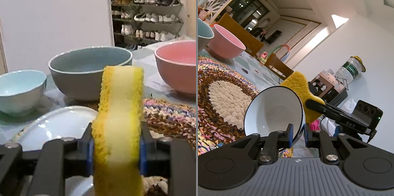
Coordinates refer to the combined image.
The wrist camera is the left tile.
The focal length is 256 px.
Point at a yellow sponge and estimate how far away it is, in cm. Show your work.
Location: (120, 120)
Endpoints: (91, 132), (141, 132)
Size in pixels = 141 - 91 = 50 px
Actual size ≈ 2.3 cm
Depth = focal length × actual size / size in pixels = 256 × 2.3 / 50 = 11.8 cm
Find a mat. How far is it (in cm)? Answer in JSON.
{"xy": [188, 120], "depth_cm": 37.7}
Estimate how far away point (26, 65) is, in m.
1.623
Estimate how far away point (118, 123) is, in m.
0.121
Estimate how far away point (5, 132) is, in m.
0.392
